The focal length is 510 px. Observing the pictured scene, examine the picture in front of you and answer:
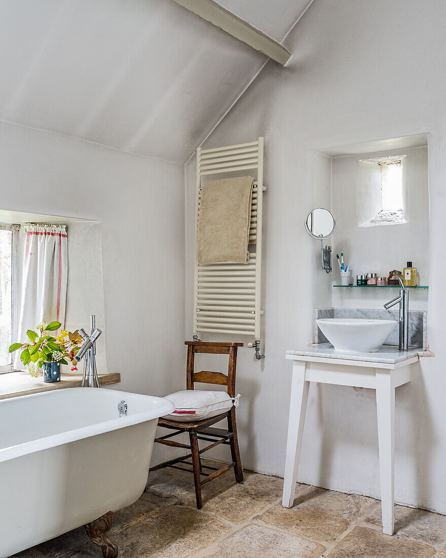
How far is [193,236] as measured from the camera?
141 inches

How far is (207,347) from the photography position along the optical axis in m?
3.24

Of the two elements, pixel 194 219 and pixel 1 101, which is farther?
pixel 194 219

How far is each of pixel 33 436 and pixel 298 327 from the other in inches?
62.9

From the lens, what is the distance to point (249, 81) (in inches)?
130

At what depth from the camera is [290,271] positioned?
314 centimetres

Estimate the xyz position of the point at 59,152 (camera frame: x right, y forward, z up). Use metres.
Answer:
(-0.90, 2.79, 0.69)

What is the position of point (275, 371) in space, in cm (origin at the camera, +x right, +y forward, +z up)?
(33, 320, -58)

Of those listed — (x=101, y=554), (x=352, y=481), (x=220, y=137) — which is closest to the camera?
(x=101, y=554)

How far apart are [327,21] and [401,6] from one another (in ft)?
1.42

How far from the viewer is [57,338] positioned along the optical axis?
302cm

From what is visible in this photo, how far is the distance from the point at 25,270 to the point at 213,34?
1.75m

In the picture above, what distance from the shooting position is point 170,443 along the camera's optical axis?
2842 mm

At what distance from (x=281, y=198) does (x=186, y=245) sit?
81cm

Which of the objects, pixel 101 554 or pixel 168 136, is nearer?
pixel 101 554

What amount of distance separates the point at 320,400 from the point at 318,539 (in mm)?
828

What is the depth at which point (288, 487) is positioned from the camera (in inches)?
106

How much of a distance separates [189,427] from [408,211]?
5.83 ft

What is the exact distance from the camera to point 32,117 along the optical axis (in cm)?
261

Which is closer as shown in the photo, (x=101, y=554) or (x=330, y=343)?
(x=101, y=554)

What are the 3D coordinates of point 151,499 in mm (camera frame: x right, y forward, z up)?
(-394, 2814, -1227)

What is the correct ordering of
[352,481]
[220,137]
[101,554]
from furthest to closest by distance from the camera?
[220,137] > [352,481] > [101,554]

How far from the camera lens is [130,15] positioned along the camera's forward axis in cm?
245
